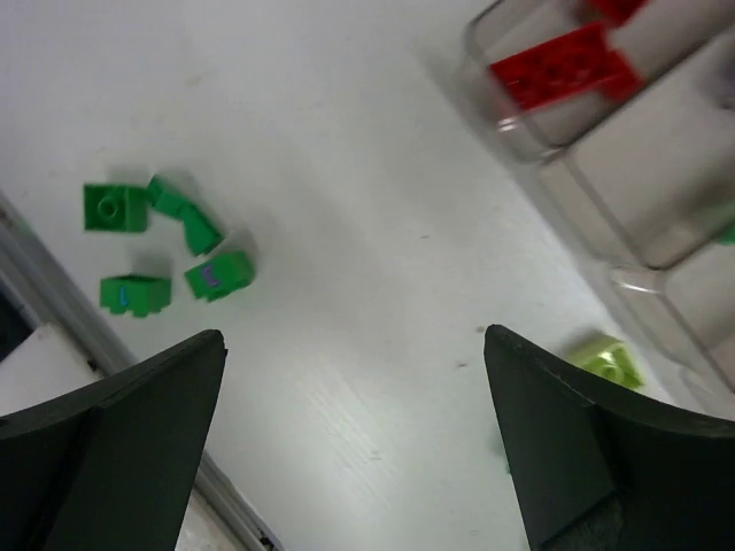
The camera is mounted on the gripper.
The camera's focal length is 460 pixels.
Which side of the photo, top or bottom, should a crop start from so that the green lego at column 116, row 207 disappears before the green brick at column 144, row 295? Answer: Top
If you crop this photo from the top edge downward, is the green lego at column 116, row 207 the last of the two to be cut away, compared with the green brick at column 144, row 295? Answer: No
